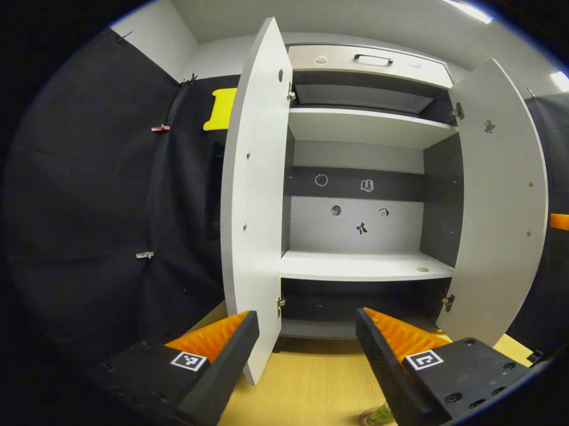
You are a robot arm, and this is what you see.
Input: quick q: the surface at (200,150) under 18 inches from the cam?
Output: nope
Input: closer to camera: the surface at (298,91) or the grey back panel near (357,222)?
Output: Should be the surface at (298,91).
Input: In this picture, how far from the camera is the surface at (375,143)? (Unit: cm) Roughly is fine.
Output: I'd say 66 centimeters.
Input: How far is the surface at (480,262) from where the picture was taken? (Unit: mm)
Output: 289 millimeters.
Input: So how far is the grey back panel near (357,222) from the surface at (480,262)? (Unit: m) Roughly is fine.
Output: Around 0.46 meters, point to point.
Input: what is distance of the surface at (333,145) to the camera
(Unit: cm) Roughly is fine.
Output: About 70 centimeters.
